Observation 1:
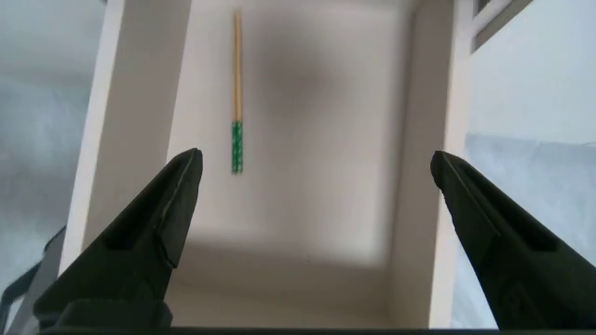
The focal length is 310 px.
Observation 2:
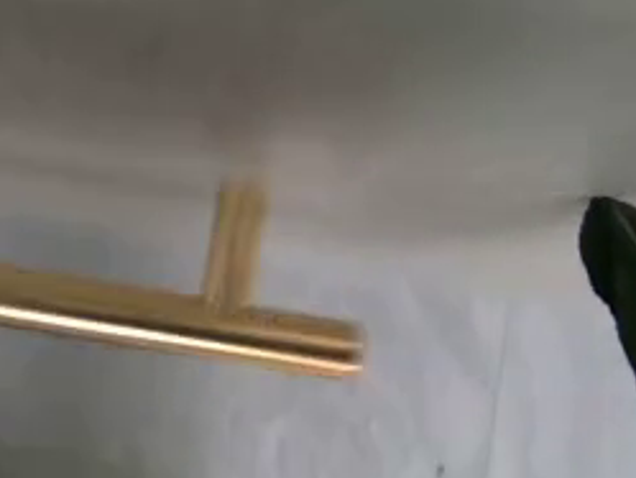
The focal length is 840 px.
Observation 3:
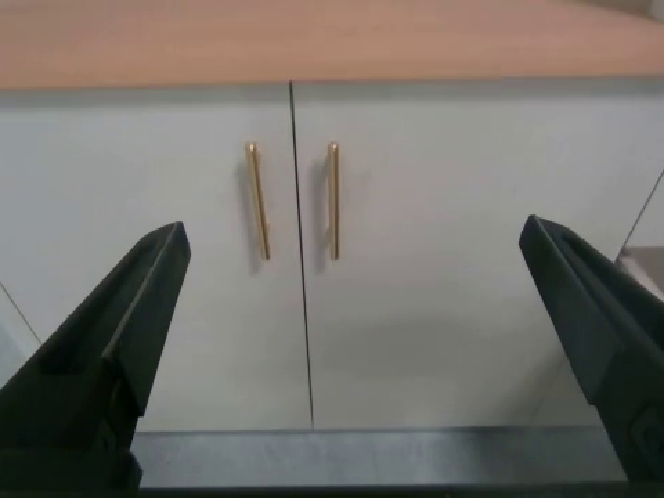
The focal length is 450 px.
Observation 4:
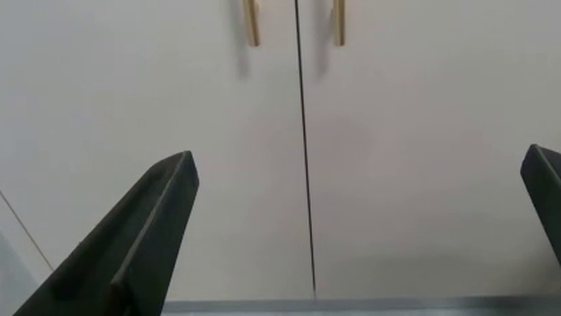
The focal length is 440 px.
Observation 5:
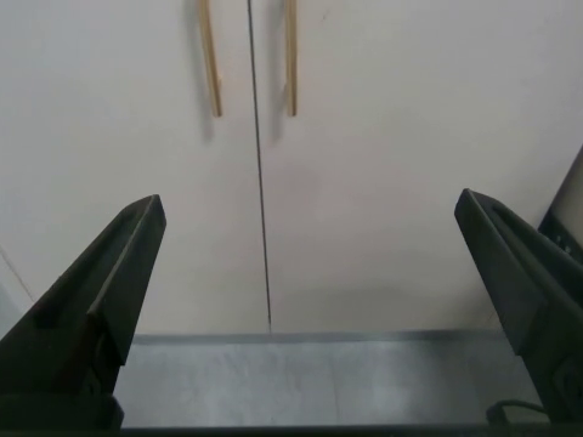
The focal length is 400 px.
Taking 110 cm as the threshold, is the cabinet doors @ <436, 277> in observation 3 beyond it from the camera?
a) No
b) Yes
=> a
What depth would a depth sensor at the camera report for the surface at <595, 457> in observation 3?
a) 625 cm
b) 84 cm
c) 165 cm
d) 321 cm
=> b
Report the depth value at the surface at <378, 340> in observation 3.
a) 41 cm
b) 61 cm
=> b
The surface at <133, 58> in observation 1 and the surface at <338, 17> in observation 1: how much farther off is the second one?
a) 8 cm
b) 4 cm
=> a
